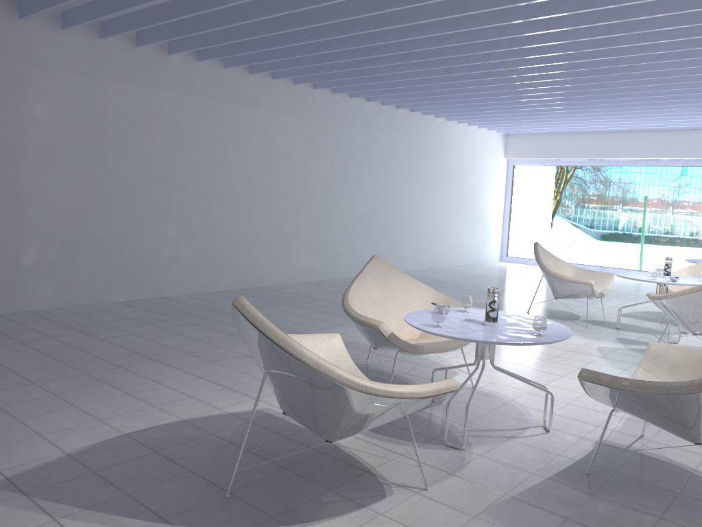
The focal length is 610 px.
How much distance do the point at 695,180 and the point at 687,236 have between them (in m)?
1.03

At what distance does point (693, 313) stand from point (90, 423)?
4179mm

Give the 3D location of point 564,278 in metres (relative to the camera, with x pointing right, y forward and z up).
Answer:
(2.04, 5.80, -0.15)

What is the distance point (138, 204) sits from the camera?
19.8 feet

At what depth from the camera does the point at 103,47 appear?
220 inches

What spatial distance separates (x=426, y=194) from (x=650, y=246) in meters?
5.01

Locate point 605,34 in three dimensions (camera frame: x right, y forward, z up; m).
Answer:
(1.96, 4.68, 1.76)

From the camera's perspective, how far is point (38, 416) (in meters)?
2.95

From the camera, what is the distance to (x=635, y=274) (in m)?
5.71

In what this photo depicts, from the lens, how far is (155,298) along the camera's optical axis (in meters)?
6.22

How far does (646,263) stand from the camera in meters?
11.8

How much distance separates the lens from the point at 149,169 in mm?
6074

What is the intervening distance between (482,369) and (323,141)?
5.42 meters

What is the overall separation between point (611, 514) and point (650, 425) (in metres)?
1.16

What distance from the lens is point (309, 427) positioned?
232 centimetres

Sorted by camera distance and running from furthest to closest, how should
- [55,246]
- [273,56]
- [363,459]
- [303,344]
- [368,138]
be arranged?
[368,138]
[273,56]
[55,246]
[303,344]
[363,459]

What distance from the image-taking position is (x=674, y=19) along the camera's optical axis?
4368 millimetres

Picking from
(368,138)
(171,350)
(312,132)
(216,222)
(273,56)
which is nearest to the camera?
(171,350)

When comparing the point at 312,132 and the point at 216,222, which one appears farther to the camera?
the point at 312,132

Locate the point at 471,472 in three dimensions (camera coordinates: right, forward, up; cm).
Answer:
(51, 257, -88)

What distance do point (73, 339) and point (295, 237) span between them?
11.9 feet

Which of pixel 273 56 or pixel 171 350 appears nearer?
pixel 171 350

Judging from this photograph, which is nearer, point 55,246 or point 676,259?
point 55,246
